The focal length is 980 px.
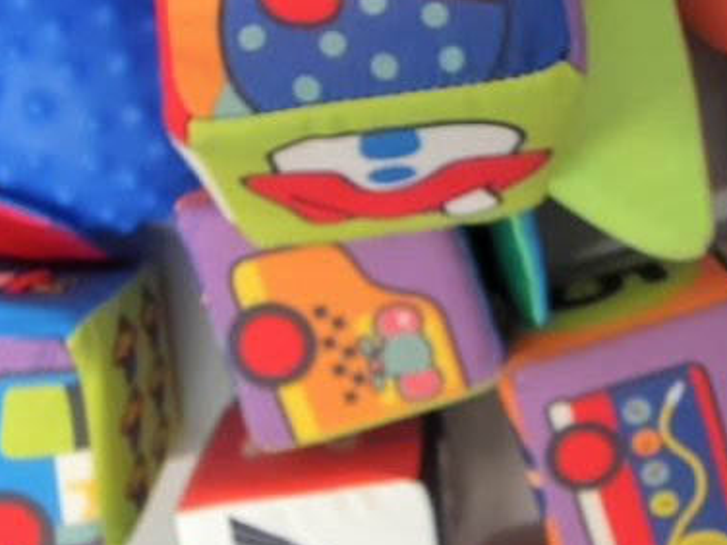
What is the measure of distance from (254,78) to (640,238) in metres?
0.128

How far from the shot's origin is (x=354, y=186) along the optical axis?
22.2 centimetres

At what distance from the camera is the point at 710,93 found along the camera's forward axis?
0.330 meters

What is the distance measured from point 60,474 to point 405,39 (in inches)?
6.95

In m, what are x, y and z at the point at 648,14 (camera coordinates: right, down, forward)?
(0.069, -0.062, 0.256)

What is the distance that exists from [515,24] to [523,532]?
24.5 cm

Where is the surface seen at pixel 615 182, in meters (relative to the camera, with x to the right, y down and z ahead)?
(0.064, -0.023, 0.268)

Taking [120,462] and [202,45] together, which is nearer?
[202,45]

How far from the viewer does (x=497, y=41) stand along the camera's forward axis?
19.0cm

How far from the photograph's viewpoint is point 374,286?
11.04 inches

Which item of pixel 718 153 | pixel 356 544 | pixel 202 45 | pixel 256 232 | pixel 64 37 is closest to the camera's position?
pixel 202 45

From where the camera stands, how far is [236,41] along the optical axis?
0.631 feet

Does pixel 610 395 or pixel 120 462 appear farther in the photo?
pixel 120 462

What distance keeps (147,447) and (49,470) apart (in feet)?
0.146

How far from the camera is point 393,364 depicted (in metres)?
0.286

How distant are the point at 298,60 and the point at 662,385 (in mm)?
148

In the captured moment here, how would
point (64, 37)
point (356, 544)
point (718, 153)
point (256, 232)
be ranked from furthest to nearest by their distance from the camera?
1. point (718, 153)
2. point (356, 544)
3. point (64, 37)
4. point (256, 232)

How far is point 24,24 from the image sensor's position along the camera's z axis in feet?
0.904

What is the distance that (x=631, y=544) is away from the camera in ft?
0.971

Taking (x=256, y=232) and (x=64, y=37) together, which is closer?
(x=256, y=232)

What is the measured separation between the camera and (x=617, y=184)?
10.56 inches

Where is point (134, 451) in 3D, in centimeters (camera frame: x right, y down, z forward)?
(-7.1, 5.5, 32.7)

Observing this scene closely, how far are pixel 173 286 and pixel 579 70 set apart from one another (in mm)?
206
